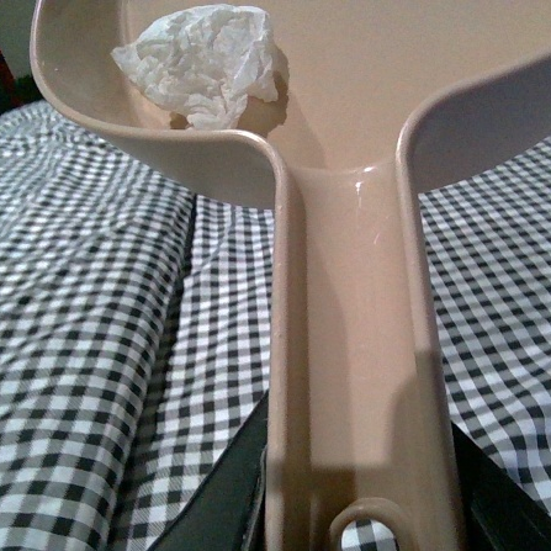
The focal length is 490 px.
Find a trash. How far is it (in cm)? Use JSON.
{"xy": [202, 63], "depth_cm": 18.5}
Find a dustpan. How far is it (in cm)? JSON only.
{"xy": [351, 308], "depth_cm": 10.1}
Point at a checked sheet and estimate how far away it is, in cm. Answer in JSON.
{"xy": [44, 358], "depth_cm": 37.9}
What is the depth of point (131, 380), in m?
0.390
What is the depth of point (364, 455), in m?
0.083
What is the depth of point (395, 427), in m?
0.084
